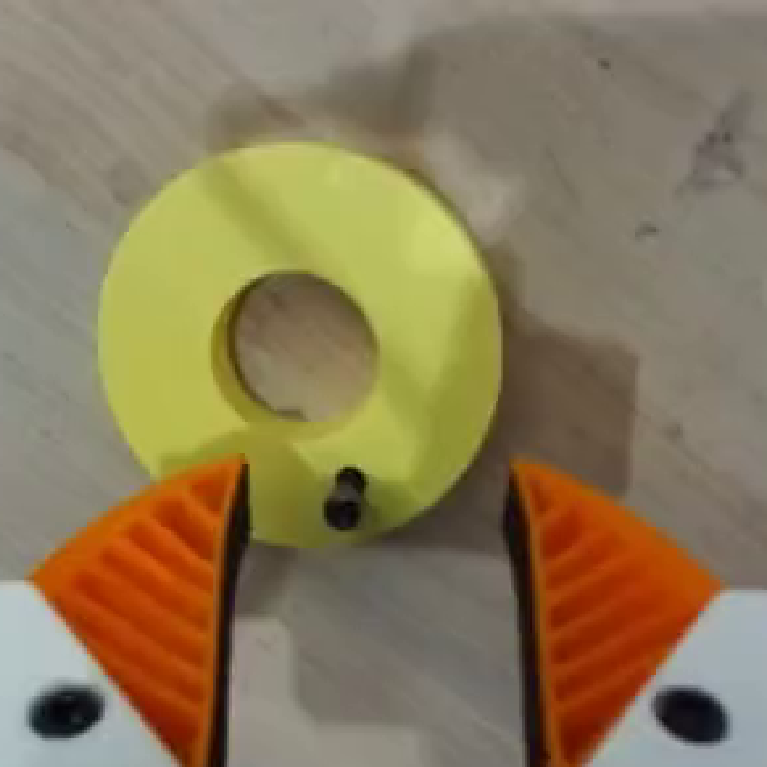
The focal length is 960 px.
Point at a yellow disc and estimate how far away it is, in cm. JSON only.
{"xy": [283, 209], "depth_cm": 20.5}
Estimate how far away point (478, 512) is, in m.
0.235
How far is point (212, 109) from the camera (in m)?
0.216
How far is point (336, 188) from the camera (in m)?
0.202
